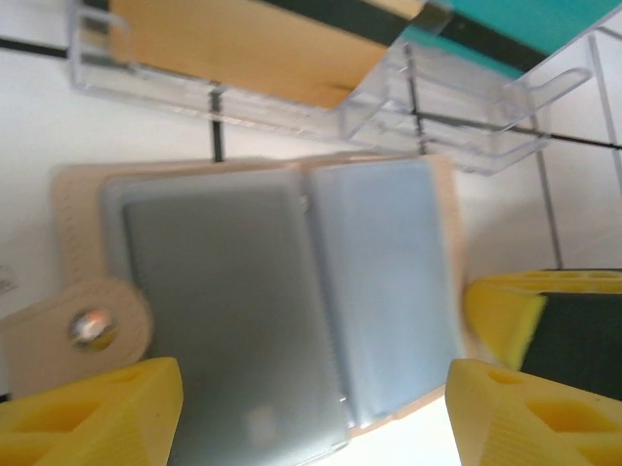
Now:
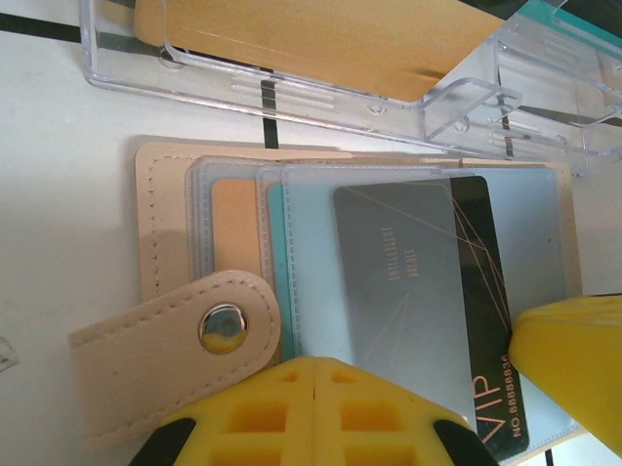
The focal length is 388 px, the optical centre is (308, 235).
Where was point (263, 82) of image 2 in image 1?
[210, 91]
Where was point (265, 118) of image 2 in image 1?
[210, 120]
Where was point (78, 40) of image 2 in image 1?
[66, 59]
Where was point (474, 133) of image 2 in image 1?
[390, 136]
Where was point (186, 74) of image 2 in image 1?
[148, 84]
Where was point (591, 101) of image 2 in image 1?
[498, 113]
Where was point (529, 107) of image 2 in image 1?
[441, 117]
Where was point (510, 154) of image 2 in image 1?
[422, 154]
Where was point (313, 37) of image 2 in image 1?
[245, 58]
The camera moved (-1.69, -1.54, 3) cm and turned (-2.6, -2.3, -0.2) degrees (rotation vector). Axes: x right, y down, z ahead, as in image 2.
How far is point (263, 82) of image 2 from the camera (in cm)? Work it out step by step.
Same point in image 1: (210, 91)
Lens distortion: small
Without the rotation = (210, 91) rotated by (2.6, 2.3, 0.2) degrees = (225, 72)
Shift in x = 225 - 263 = -38 px
Pixels from centre = 225 - 308 = -83 px
Depth = (focal length × move right - pixels from centre × move ahead) / shift = (388 × (-1.69) - (-83) × 3) / (-38) = (-655.72 - (-249)) / (-38) = -406.72 / (-38) = 10.7 cm
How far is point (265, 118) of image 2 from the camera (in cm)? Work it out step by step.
Same point in image 1: (210, 120)
Lens distortion: small
Without the rotation = (210, 120) rotated by (2.6, 2.3, 0.2) degrees = (226, 101)
Shift in x = 226 - 265 = -39 px
Pixels from centre = 226 - 308 = -82 px
Depth = (focal length × move right - pixels from centre × move ahead) / shift = (388 × (-1.69) - (-82) × 3) / (-39) = (-655.72 - (-246)) / (-39) = -409.72 / (-39) = 10.5 cm
